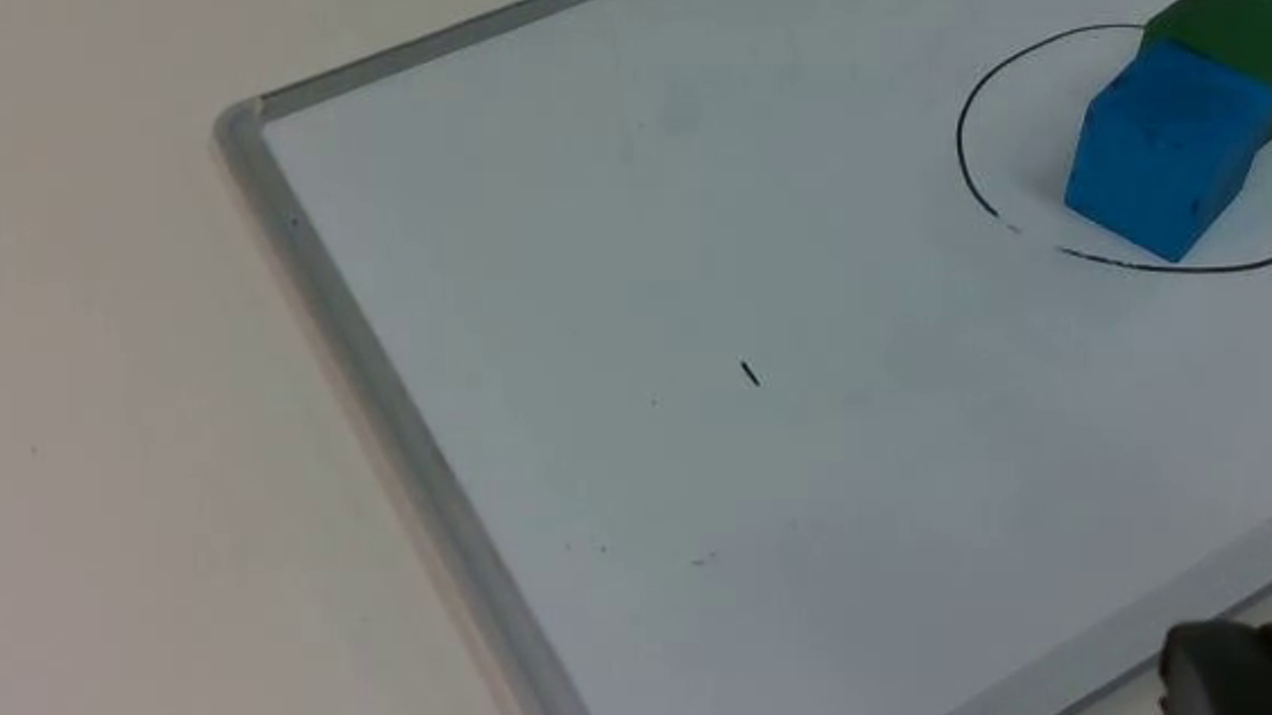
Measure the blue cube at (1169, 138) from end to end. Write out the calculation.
Actual size ≈ 6.7 cm
Edges: (1120, 233), (1210, 61)
Size in pixels = sqrt((1210 - 1120)^2 + (233 - 61)^2) = 194 px
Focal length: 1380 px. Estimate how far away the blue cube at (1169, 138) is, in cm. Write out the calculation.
Distance from the camera = focal length * actual size / size in pixels = 1380 * 6.7 / 194 = 47.7 cm
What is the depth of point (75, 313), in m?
0.513
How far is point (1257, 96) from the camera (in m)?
0.487
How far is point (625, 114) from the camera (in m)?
0.573
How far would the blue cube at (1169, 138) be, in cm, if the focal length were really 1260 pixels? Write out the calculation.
Distance from the camera = focal length * actual size / size in pixels = 1260 * 6.7 / 194 = 43.5 cm
